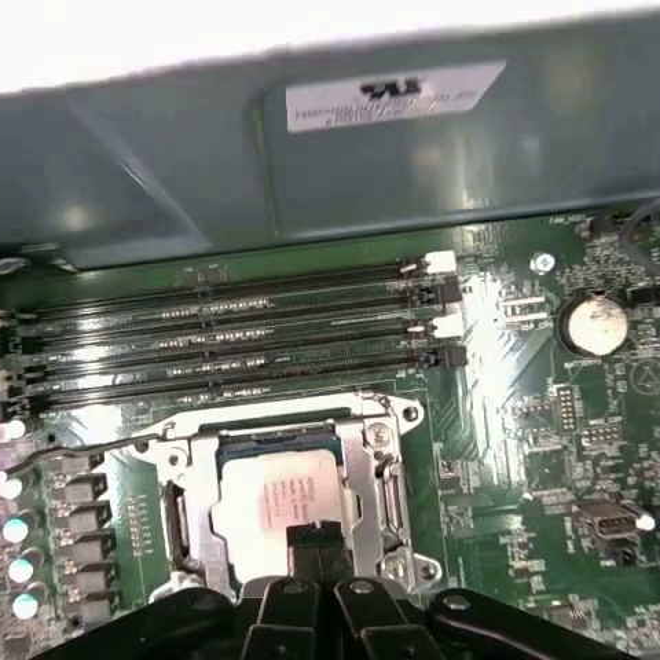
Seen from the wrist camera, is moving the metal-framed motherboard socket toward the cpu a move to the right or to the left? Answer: left
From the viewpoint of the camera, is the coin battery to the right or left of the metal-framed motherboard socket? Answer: right
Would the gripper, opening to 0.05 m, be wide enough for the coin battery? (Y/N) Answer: Y
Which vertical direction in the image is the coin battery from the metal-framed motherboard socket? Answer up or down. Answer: up
